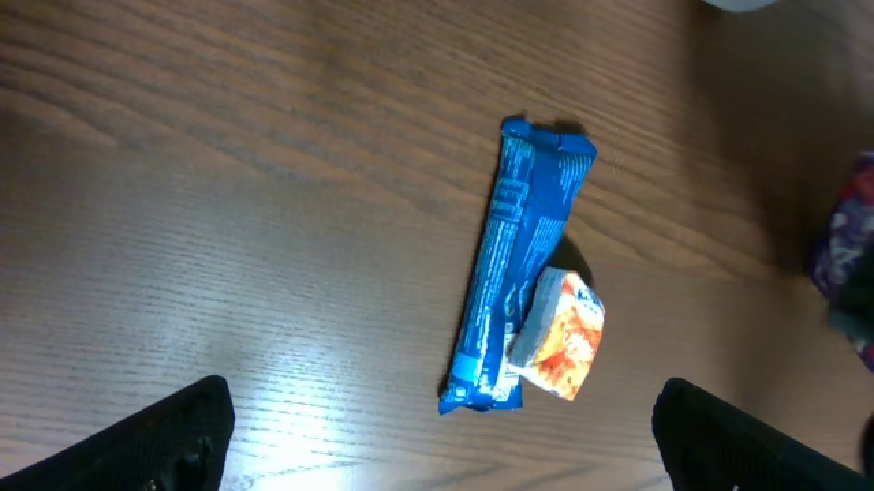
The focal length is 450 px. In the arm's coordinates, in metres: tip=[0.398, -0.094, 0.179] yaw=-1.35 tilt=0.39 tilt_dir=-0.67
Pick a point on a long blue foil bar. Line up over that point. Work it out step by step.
Long blue foil bar: at (514, 259)
Where the gripper would land: (344, 239)
Error right in the picture ≈ 0.101 m
Error up in the picture ≈ -0.014 m
Picture right, in the arm's axes = (cos(yaw), sin(yaw)) = (cos(-1.35), sin(-1.35)) = (0.219, -0.976)
Picture up, in the arm's axes = (-sin(yaw), cos(yaw)) = (0.976, 0.219)
Move = error right * picture right + error up * picture up = 0.101 * (0.219, -0.976) + (-0.014) * (0.976, 0.219) = (0.008, -0.102) m
New position = tip + move = (0.398, -0.094) + (0.008, -0.102) = (0.406, -0.196) m
Length of the move = sqrt(0.008^2 + (-0.102)^2) = 0.102 m
Already lined up (within 0.02 m)? 0.102 >= 0.02, so no
